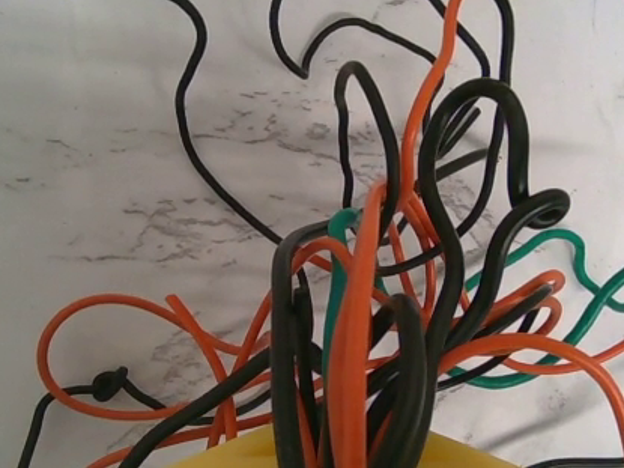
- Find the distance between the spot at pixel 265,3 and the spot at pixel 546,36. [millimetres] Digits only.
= 80
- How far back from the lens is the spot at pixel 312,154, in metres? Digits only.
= 0.139
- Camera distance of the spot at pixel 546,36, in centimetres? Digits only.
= 16.3
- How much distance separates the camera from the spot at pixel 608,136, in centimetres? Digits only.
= 17.0
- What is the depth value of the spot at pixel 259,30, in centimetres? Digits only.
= 13.6
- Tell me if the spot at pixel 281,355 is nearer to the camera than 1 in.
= No.
